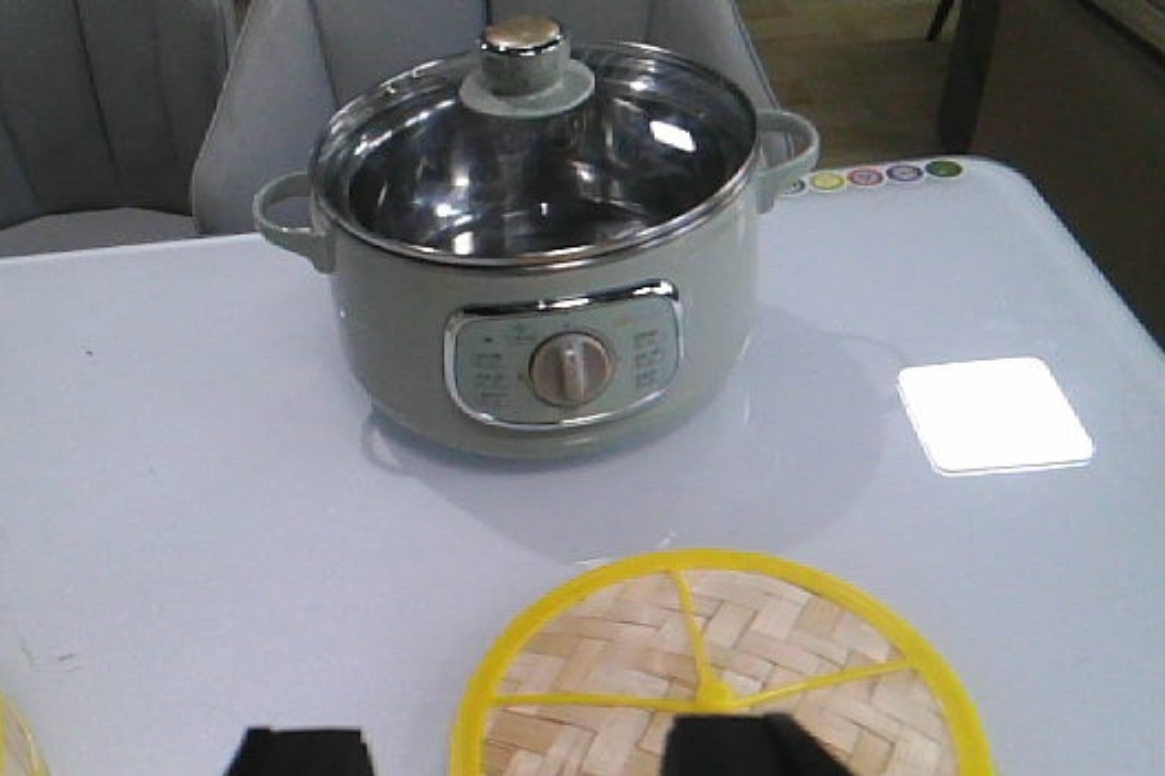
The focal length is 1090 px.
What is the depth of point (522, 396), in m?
0.548
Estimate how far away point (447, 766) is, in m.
0.485
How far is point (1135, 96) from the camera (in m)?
1.264
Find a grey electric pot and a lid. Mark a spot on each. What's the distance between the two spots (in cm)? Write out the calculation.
Grey electric pot: pixel (531, 348), depth ≈ 52.9 cm
Lid: pixel (575, 133), depth ≈ 55.6 cm
Difference in the image plane ≈ 11.5 cm
Depth difference = 55.6 - 52.9 = 2.7 cm
Total distance = √(difference in the image plane² + depth difference²) = √(11.5² + 2.7²) = 11.8 cm
